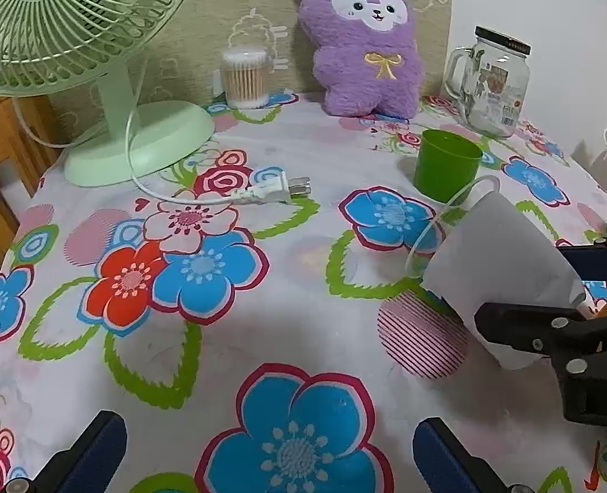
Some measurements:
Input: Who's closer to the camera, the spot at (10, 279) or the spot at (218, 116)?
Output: the spot at (10, 279)
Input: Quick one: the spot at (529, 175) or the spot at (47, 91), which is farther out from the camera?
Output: the spot at (529, 175)
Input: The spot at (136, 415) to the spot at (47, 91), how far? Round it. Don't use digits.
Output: twenty-five centimetres
